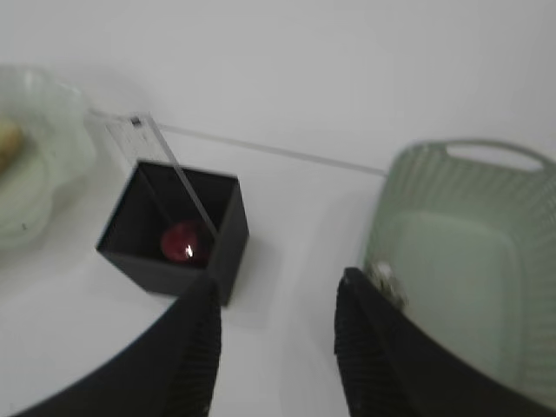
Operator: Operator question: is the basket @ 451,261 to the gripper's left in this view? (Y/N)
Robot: N
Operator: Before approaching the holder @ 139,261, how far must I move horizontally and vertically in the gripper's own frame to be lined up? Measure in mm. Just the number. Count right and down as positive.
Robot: [-82, 76]
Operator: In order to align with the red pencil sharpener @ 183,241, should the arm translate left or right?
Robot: left
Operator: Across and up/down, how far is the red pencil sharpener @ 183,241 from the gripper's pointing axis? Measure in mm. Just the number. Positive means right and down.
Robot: [-70, 103]
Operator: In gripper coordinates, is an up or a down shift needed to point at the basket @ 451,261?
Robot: down
